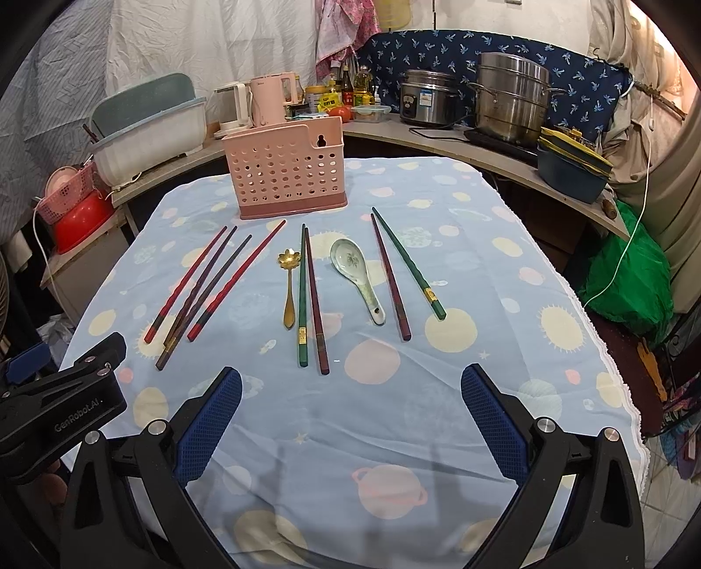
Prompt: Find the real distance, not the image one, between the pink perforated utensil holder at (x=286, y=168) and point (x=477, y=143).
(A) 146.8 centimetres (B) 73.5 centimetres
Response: (B)

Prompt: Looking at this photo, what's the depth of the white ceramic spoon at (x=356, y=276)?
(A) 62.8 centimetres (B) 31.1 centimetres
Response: (B)

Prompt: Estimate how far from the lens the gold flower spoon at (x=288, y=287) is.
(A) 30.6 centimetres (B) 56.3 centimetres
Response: (A)

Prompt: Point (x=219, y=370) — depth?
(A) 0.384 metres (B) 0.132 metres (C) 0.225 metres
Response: (C)

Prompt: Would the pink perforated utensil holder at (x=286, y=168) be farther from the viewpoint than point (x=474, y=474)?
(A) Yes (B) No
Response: (A)

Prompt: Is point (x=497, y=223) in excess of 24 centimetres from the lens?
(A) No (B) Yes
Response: (B)

